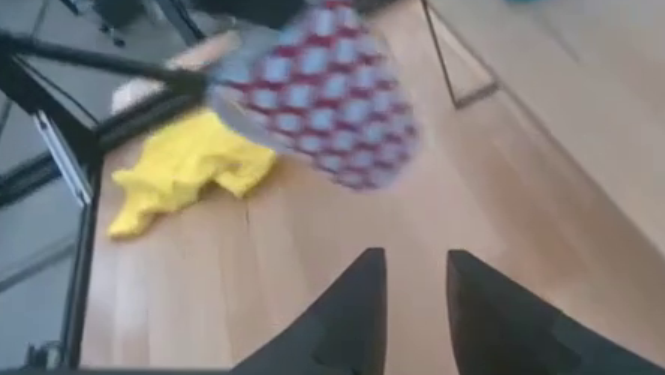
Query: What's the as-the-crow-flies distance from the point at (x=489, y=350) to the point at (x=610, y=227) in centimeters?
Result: Looks like 39.1 cm.
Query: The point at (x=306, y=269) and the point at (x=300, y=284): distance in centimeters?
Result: The distance is about 1.7 cm.
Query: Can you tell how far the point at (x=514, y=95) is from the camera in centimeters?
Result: The depth is 34.1 cm.
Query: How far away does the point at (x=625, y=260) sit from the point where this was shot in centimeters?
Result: Close to 38.3 cm.
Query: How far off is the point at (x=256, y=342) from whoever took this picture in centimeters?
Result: 47.6 cm from the camera.
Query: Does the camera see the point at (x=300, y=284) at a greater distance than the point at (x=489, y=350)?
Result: Yes.
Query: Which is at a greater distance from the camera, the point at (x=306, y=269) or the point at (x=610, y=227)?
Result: The point at (x=306, y=269) is further away.
